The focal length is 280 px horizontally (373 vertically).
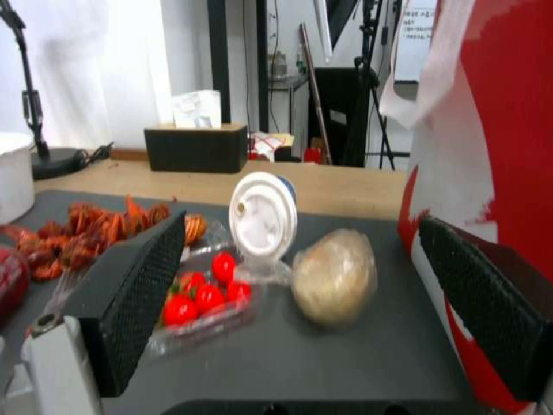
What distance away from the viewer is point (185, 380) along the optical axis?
9.55 inches

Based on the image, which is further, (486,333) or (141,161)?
(141,161)

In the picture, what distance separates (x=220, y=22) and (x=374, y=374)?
0.784 metres

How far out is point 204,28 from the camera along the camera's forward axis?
0.872 metres

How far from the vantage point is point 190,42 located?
2.680 feet

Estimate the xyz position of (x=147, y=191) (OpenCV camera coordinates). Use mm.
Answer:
(-273, -27, 587)

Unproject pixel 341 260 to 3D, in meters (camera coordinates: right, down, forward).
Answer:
(0.059, 0.036, 0.257)

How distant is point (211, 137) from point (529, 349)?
0.629m

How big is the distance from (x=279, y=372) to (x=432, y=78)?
209 mm

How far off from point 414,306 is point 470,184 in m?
0.135

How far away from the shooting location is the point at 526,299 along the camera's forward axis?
0.234ft

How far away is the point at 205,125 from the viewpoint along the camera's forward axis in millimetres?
679

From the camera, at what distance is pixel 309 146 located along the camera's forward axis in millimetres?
2770

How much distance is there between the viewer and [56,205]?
533 millimetres

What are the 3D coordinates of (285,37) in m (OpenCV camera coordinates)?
(0.075, -1.165, 2.531)

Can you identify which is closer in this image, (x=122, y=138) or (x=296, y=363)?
(x=296, y=363)

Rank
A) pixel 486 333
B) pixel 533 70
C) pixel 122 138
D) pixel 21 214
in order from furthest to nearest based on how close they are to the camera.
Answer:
pixel 122 138, pixel 21 214, pixel 533 70, pixel 486 333

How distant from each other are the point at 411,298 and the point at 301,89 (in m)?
1.951

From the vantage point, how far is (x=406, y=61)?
2187mm

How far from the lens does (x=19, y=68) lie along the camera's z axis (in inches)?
31.78

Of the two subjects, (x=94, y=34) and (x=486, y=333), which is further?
(x=94, y=34)

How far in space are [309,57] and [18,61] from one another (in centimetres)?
204.2

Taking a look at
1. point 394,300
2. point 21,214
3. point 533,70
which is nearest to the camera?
point 533,70
